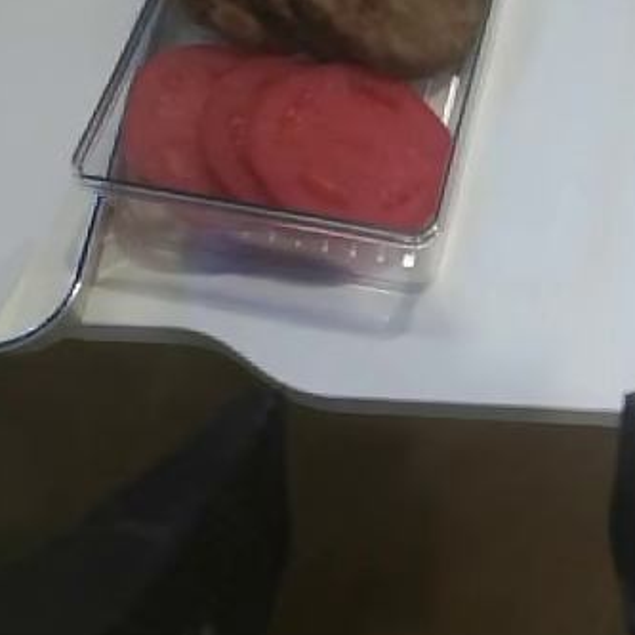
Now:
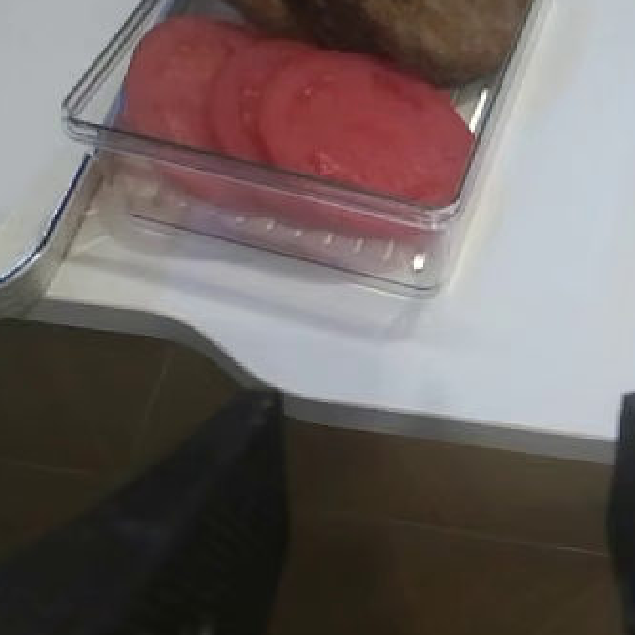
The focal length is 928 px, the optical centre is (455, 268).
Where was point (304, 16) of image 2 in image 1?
[278, 31]
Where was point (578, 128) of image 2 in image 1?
[544, 107]
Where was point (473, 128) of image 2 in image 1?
[448, 123]
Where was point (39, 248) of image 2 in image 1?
[71, 291]
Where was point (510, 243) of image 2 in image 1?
[489, 230]
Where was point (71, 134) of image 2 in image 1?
[82, 184]
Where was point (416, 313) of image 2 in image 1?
[411, 307]
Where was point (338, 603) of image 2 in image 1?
[374, 489]
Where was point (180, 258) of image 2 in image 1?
[195, 275]
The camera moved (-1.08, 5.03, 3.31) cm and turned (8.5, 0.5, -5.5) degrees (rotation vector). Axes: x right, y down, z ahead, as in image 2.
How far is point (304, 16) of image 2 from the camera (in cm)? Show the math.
Match in image 1: (278, 31)
Lens distortion: small
With the camera's turn undone = (278, 31) rotated by (-8.5, -0.5, 5.5) degrees = (291, 157)
Parallax in y = 157 - 16 = 141 px
Pixels from centre = 157 - 268 = -111 px
Depth = (focal length * move down - pixels from centre * move ahead) / parallax = (928 * 5.03 - (-111) * 3.31) / 141 = (4667.84 - (-367.41)) / 141 = 5035.25 / 141 = 35.7 cm
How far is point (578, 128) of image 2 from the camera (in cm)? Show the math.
Match in image 1: (544, 107)
Lens distortion: small
With the camera's turn undone = (544, 107) rotated by (-8.5, -0.5, 5.5) degrees = (543, 255)
Parallax in y = 255 - 128 = 127 px
Pixels from centre = 255 - 268 = -13 px
Depth = (focal length * move down - pixels from centre * move ahead) / parallax = (928 * 5.03 - (-13) * 3.31) / 127 = (4667.84 - (-43.03)) / 127 = 4710.87 / 127 = 37.1 cm
